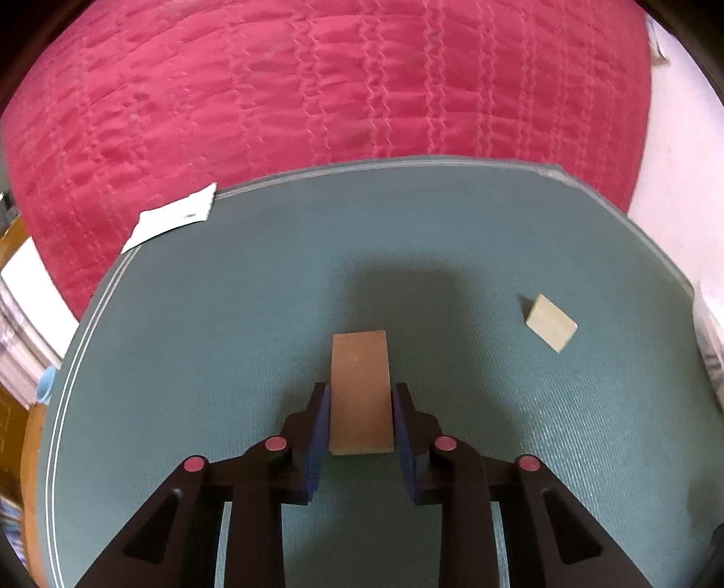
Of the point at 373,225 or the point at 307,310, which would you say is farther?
the point at 373,225

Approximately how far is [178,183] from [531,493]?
52.9 cm

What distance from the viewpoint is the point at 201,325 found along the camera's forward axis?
17.7 cm

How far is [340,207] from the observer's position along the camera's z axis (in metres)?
0.271

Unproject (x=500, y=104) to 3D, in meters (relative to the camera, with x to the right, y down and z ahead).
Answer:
(0.247, -0.390, 0.352)

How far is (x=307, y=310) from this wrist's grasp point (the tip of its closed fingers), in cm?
7.3

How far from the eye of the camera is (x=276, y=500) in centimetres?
6.0

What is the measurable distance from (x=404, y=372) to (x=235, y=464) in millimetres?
98

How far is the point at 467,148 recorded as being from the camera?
1.355 feet

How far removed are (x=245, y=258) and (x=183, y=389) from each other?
0.127 m

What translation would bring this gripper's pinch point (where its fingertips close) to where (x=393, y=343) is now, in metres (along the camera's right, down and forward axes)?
(0.017, -0.020, 0.029)

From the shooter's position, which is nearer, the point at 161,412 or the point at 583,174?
the point at 161,412

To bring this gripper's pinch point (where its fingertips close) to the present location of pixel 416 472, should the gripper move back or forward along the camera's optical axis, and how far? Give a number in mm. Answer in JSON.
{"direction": "back", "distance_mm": 60}

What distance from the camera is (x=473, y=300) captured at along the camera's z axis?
6.98 inches

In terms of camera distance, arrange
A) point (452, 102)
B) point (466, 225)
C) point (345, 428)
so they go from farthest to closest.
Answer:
point (452, 102)
point (466, 225)
point (345, 428)

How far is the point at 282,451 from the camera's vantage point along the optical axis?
75 millimetres

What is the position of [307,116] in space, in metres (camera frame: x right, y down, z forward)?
(-0.087, -0.304, 0.335)

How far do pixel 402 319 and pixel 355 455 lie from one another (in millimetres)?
86

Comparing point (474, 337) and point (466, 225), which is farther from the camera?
point (466, 225)

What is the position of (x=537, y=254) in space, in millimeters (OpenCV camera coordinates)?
(154, -57, 210)

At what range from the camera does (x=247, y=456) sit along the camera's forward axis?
0.071 meters

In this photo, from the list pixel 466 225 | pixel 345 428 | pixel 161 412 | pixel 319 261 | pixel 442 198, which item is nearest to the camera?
pixel 345 428

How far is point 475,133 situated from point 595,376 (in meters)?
0.457

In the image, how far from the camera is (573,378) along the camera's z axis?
0.132m

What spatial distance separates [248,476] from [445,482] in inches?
2.16

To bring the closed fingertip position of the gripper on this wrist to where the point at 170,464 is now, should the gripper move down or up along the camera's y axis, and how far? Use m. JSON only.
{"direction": "down", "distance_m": 0.047}

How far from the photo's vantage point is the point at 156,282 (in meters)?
0.217
